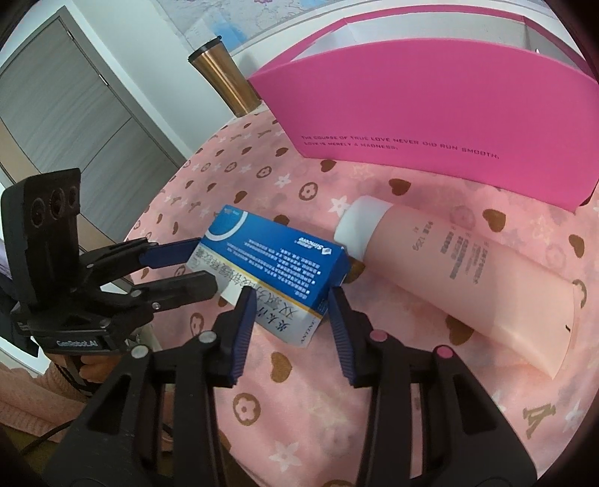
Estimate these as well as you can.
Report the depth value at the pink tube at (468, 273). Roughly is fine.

The depth is 8 centimetres.

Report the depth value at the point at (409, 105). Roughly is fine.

The depth is 12 centimetres.

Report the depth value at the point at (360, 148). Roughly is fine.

The depth is 18 centimetres.

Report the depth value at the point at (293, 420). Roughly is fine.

The depth is 10 centimetres.

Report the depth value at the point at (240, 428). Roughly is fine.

The depth is 11 centimetres.

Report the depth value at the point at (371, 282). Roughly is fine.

The depth is 13 centimetres.

